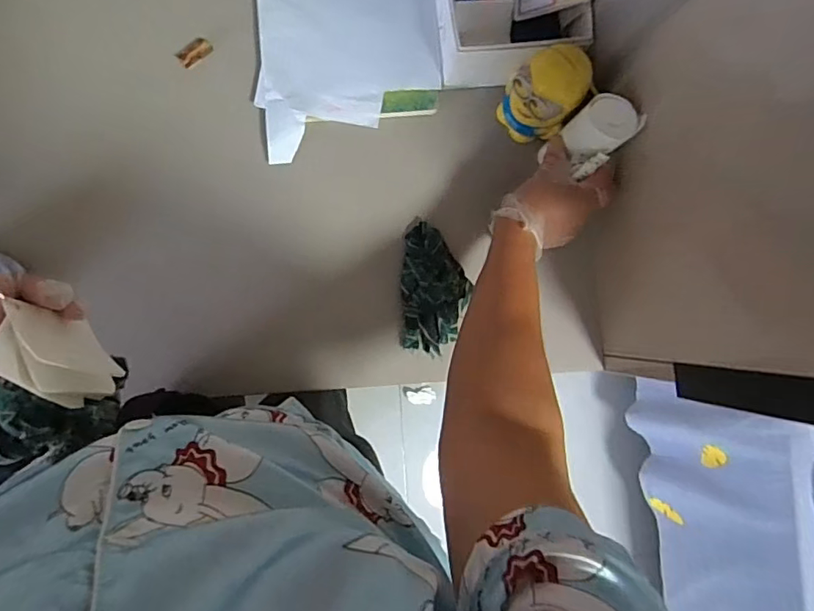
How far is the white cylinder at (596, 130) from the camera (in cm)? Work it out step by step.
Edge pixels: (571, 157), (633, 104)
True span ≈ 8.1 cm
Apparent span = √((633 − 571)² + (157 − 104)²) = 82 px
Focal length ≈ 520 px
Distance from the camera = focal length × true span / apparent span = 520 × 8.1 / 82 = 51.4 cm
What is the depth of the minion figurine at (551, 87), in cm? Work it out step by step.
Edge pixels: (584, 51), (507, 133)
True span ≈ 12.3 cm
Apparent span = √((584 − 507)² + (133 − 51)²) = 112 px
Distance from the camera = focal length × true span / apparent span = 520 × 12.3 / 112 = 57.1 cm
